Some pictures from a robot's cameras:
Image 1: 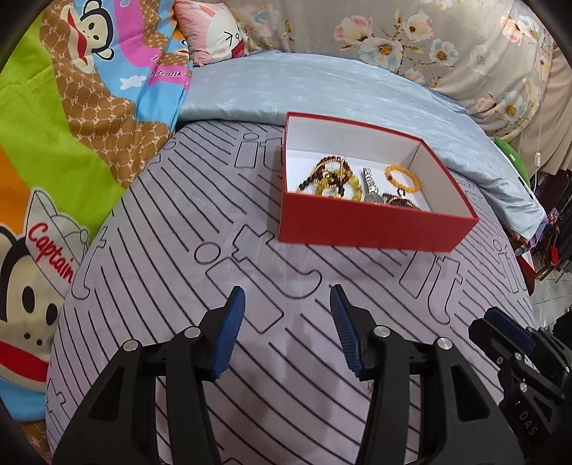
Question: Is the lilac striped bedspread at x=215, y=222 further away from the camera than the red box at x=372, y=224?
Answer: yes

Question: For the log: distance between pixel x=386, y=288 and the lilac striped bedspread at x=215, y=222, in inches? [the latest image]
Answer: 7.4 inches

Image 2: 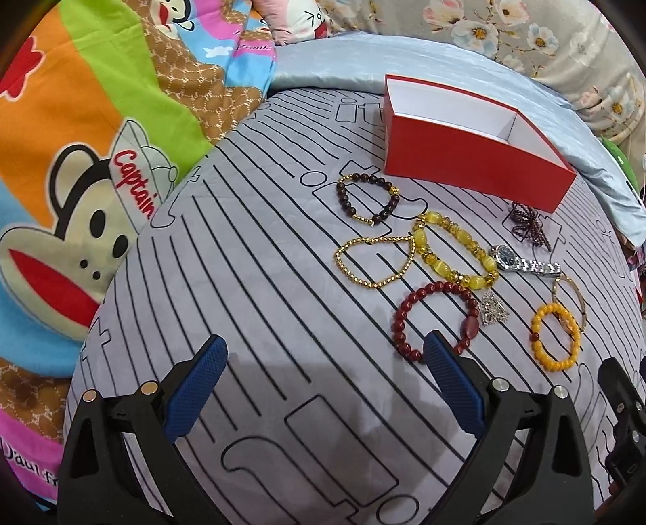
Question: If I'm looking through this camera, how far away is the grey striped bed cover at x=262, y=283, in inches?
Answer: 6.8 inches

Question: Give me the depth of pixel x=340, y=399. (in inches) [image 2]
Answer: 5.1 inches

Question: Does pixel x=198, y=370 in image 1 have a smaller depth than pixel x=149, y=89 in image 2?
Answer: yes

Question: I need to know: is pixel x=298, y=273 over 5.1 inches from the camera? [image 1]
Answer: yes

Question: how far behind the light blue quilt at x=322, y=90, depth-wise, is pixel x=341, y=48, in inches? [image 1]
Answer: 11.9 inches

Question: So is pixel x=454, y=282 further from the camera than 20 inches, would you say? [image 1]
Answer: no

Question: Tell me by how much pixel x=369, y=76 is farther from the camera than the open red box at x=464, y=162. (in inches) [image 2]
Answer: 6.1 inches

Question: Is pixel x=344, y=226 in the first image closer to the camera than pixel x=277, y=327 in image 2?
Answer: no

